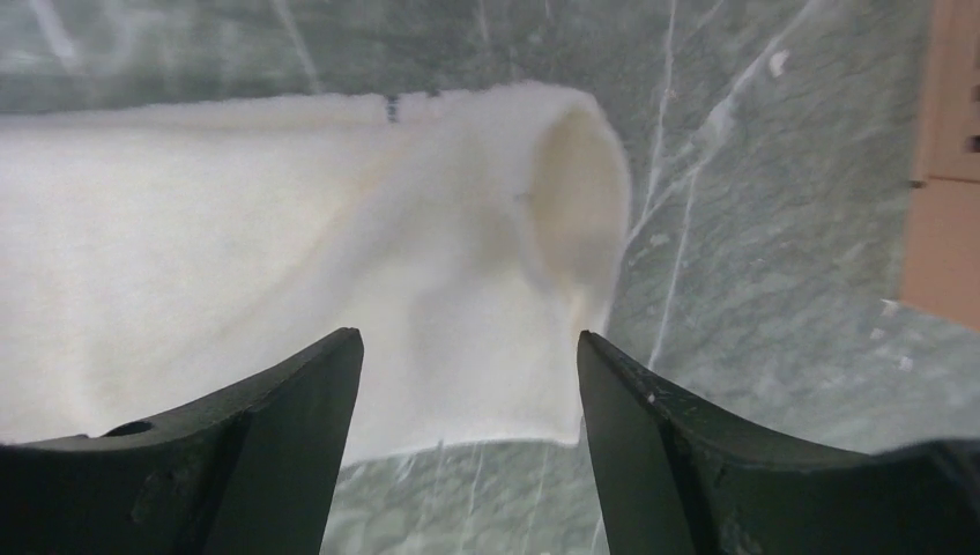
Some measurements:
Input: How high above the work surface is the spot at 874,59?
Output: 0.0 centimetres
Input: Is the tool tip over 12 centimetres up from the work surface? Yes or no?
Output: no
